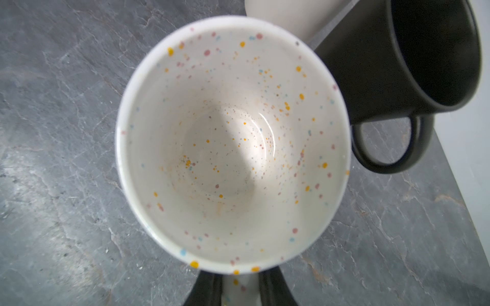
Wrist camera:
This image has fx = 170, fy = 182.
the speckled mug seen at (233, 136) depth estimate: 12.4 centimeters.
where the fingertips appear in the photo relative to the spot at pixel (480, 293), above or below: Above.
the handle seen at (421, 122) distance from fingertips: 13.4 centimeters.
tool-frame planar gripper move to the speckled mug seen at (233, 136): 0.3 centimeters left / 4.1 centimeters up.
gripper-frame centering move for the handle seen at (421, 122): 11.5 centimeters right / 5.5 centimeters up.
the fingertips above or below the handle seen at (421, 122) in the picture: Below.
